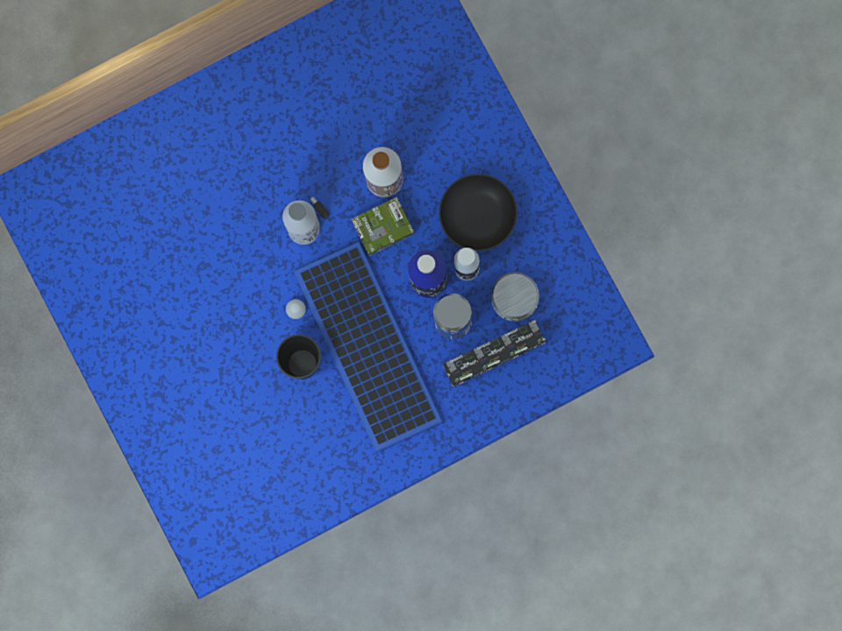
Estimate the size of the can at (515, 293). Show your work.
Actual span ≈ 8.8 cm
Opposite edges: (515, 272), (515, 321)
Span in pixels = 321 - 272 = 49 px
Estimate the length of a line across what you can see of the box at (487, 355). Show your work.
Actual span ≈ 18.3 cm
Opposite edges: (447, 375), (540, 331)
Span in pixels = √((540 - 447)² + (375 - 331)²) = 103 px
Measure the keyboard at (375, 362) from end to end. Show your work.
Actual span ≈ 35.7 cm
Opposite edges: (326, 256), (409, 436)
Span in pixels = √((409 - 326)² + (436 - 256)²) = 198 px
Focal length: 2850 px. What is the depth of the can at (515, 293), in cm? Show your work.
Depth = focal length · actual span / span in pixels = 2850 · 8.8 / 49 = 511.8 cm
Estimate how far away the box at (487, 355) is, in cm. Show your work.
Depth = focal length · actual span / span in pixels = 2850 · 18.3 / 103 = 506.4 cm
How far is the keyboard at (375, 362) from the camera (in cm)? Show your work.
Depth = focal length · actual span / span in pixels = 2850 · 35.7 / 198 = 513.9 cm
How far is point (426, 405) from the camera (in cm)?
506.6
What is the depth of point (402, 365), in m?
5.080
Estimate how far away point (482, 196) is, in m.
5.129
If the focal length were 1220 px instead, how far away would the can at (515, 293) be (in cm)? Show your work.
Depth = focal length · actual span / span in pixels = 1220 · 8.8 / 49 = 219.1 cm
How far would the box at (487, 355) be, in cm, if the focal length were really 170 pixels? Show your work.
Depth = focal length · actual span / span in pixels = 170 · 18.3 / 103 = 30.2 cm
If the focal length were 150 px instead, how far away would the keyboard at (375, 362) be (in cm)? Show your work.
Depth = focal length · actual span / span in pixels = 150 · 35.7 / 198 = 27.0 cm
